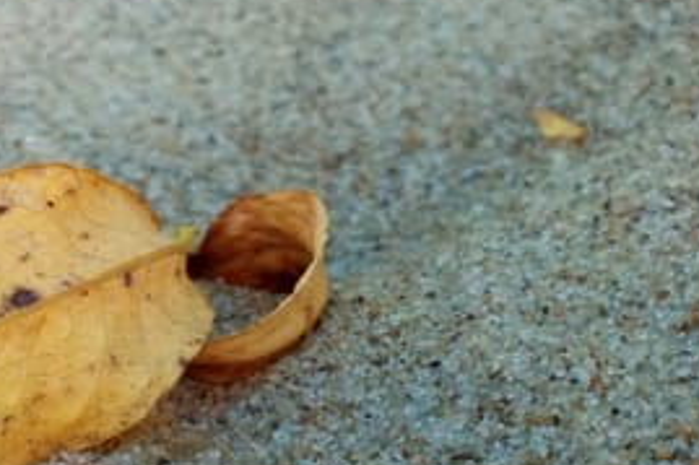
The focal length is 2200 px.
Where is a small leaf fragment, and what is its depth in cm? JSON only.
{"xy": [266, 263], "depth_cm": 21.8}
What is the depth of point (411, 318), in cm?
21.1
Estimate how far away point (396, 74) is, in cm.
24.7
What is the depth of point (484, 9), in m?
0.253
